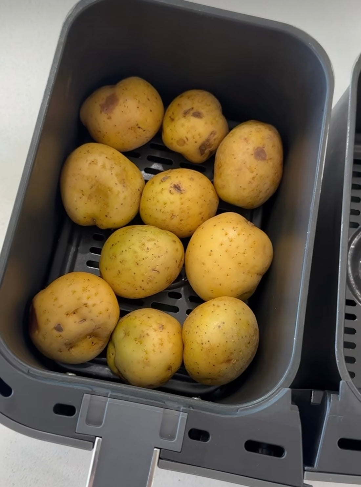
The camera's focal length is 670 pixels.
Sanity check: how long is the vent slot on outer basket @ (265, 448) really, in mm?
Approximately 26 millimeters
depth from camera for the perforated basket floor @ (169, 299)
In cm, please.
Approximately 52.5 centimeters
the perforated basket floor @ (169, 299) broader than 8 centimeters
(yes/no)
Yes
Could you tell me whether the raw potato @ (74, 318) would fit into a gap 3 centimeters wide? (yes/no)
No
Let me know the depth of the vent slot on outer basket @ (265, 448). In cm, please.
Approximately 41.5 centimeters
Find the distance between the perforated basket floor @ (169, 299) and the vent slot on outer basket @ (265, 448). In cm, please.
Approximately 15.0 centimeters
